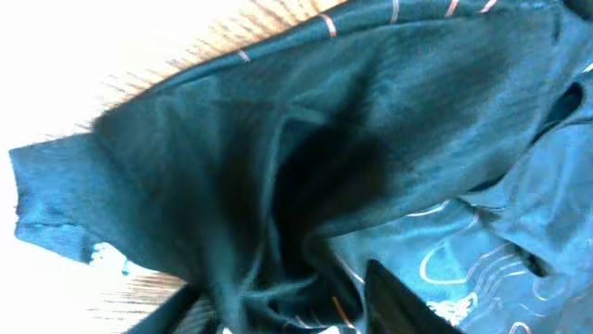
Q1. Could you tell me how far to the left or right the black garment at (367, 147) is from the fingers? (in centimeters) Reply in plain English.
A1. Measured sideways from the fingers, the position of the black garment at (367, 147) is 2.2 centimetres to the right.

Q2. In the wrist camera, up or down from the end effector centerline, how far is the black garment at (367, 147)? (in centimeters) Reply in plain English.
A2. To bring the jaws onto the black garment at (367, 147) vertically in the wrist view, the gripper should travel 3.8 centimetres up.

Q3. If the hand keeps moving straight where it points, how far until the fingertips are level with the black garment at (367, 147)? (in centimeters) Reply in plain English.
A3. The axial distance from the jaws to the black garment at (367, 147) is 1.3 centimetres.

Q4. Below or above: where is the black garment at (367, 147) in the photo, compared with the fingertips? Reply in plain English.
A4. In the photo, the black garment at (367, 147) is above the fingertips.

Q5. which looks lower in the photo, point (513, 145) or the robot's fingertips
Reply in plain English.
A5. In the photo, the robot's fingertips appear lower than point (513, 145).

